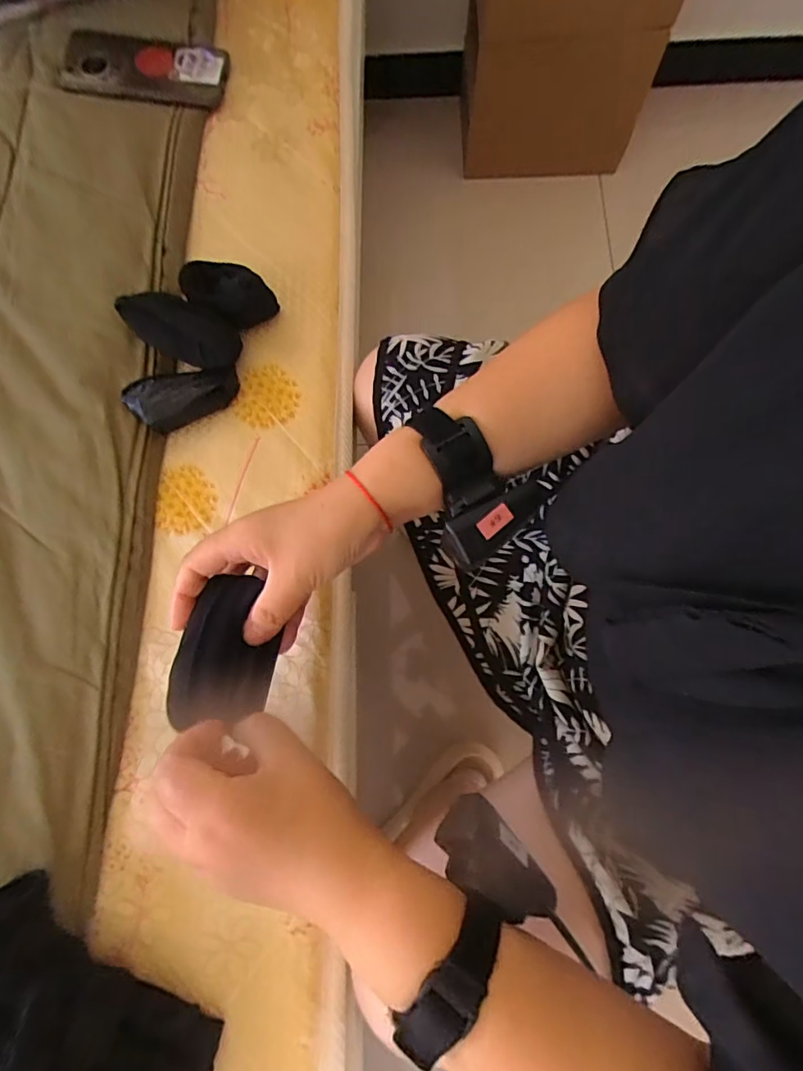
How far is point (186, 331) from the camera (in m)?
0.463
